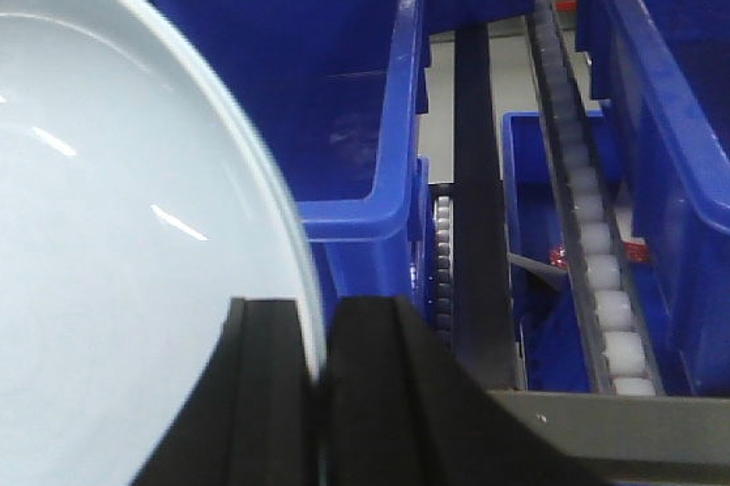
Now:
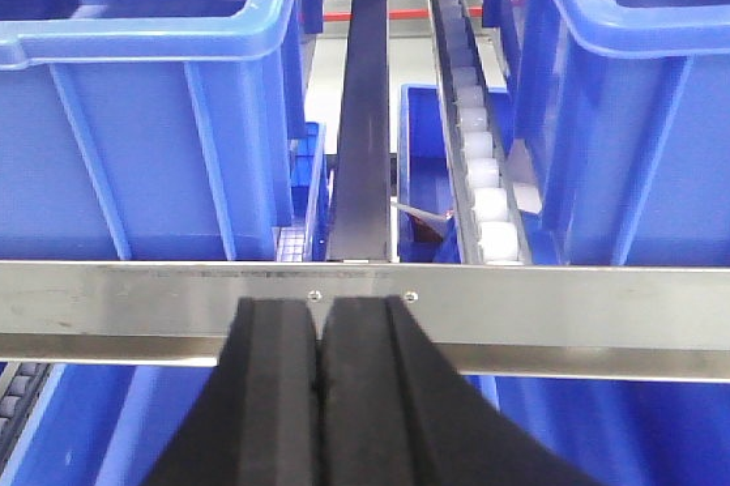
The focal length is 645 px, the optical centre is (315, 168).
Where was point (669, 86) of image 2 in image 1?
out of view
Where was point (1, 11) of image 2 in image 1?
hidden
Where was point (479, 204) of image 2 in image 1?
[603, 309]
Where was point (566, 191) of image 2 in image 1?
[693, 321]
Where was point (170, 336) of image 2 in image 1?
hidden
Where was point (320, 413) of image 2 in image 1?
on the gripper
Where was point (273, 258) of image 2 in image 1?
hidden
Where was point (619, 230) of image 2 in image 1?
out of view
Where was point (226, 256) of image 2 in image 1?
hidden
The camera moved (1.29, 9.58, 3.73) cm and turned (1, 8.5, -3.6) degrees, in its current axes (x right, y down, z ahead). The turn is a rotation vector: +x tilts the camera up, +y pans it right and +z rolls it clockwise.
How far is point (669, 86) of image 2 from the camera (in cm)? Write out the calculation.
In image 1: out of view, so can't triangulate
Depth by eye ≈ 30.0 cm
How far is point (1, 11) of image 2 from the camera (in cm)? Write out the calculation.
In image 1: hidden, so can't triangulate
Depth by eye ≈ 65.5 cm
